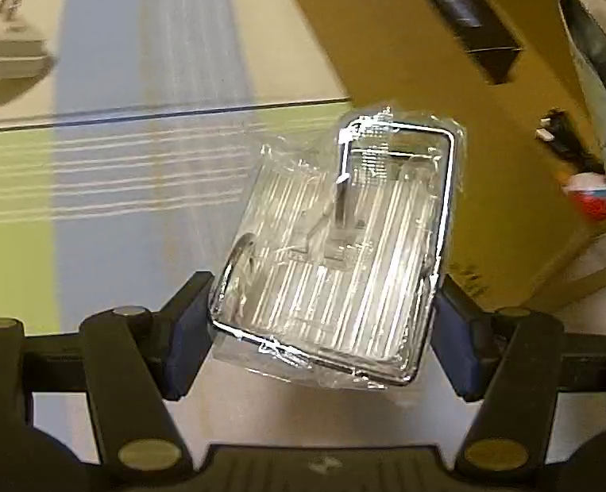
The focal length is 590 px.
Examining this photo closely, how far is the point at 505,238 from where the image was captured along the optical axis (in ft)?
0.972

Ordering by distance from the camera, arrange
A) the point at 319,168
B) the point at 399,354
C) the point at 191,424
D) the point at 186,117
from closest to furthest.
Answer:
the point at 399,354, the point at 319,168, the point at 191,424, the point at 186,117

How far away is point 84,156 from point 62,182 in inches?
0.95

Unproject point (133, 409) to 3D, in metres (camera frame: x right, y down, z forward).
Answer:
(-0.022, 0.022, 0.075)

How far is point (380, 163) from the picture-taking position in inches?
6.31

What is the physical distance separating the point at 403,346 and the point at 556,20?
44.2cm

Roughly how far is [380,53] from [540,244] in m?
0.167

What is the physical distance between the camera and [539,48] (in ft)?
1.627

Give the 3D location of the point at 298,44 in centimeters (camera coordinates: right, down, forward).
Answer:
(-0.4, -15.9, 45.1)

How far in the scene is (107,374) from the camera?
0.084 metres

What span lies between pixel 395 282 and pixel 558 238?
5.70 inches

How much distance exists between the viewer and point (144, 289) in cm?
33.0

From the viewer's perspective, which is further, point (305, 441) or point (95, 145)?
point (95, 145)

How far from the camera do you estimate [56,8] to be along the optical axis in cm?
42.3

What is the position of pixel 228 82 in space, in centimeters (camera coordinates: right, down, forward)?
(-5.5, -11.8, 41.9)

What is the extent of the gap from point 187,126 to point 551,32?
1.088ft

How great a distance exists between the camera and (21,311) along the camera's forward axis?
0.307 metres

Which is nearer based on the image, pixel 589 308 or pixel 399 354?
pixel 399 354

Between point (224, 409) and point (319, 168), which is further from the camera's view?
point (224, 409)

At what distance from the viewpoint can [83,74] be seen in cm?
39.8

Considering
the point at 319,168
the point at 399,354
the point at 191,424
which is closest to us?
the point at 399,354

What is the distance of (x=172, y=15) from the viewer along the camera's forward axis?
44.2 cm

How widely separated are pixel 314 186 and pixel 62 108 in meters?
0.286
